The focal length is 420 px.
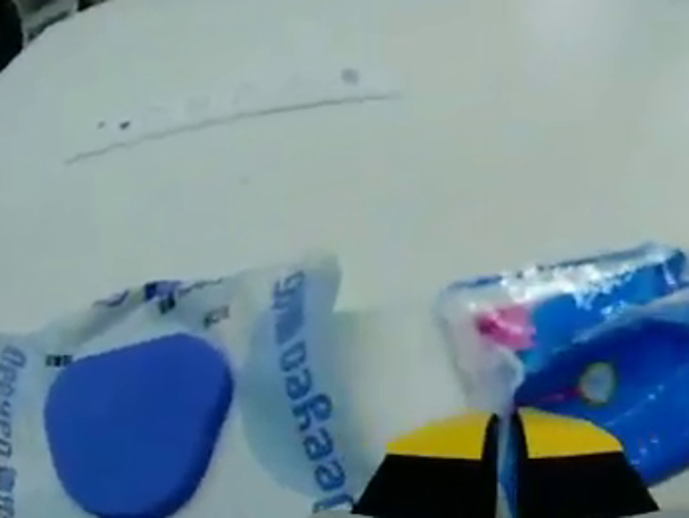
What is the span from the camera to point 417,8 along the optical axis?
0.42m

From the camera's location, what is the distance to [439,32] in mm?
369

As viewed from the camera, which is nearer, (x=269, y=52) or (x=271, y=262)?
(x=271, y=262)

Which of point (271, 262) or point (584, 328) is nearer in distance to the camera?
point (584, 328)

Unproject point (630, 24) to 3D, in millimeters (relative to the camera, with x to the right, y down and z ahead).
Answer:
(359, -323, 405)

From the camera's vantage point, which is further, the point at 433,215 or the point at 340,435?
the point at 433,215

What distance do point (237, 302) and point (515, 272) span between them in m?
0.13

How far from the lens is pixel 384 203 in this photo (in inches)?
8.90

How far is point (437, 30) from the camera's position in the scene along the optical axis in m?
0.37

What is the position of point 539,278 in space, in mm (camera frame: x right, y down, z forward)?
(90, 10, 182)

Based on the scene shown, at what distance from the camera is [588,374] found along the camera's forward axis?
0.13 meters

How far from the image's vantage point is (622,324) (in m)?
0.13

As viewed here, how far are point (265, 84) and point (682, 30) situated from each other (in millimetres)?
592

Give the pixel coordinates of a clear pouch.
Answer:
[165,409]

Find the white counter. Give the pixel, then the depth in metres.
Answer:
(412, 139), 0.259 metres

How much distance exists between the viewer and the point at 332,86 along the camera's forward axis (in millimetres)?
312

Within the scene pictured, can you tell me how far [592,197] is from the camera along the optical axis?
0.21 meters

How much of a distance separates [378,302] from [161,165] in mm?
189

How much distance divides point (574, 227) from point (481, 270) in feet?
0.21
